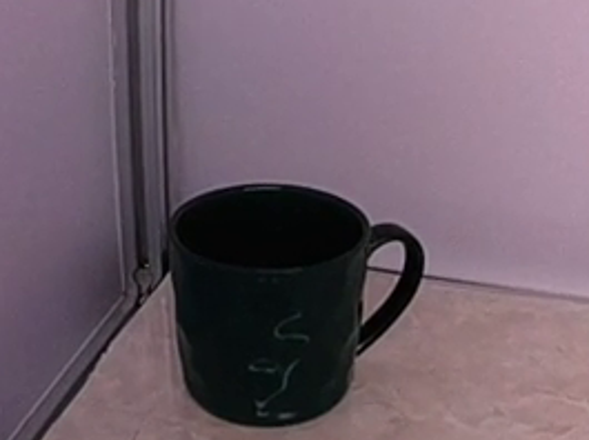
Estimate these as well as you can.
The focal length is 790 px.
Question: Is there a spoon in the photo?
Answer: No, there is no spoon in view.

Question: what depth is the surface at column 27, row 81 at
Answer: Approximately 37.5 cm.

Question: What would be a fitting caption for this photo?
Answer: A dark mug stands on a pale surface in a corner.

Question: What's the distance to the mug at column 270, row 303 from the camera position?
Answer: That's 31.2 cm.

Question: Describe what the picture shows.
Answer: A dark, glossy mug with its handle on the right sits on a pale, mottled surface in front of plain pinkish-purple panels that meet at a corner.

